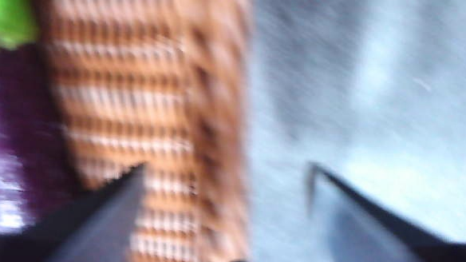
<question>how far ahead of the gripper tips is the purple vegetable at <13, 118> along its axis</question>
<answer>In the gripper's forward direction, the gap from the tips to the purple vegetable at <13, 118> measures 1.1 centimeters.</answer>
<question>Lateral shift needed to align the end effector with the brownish-orange fruit at <262, 253>?</question>
<answer>I can't find the brownish-orange fruit in this picture.</answer>
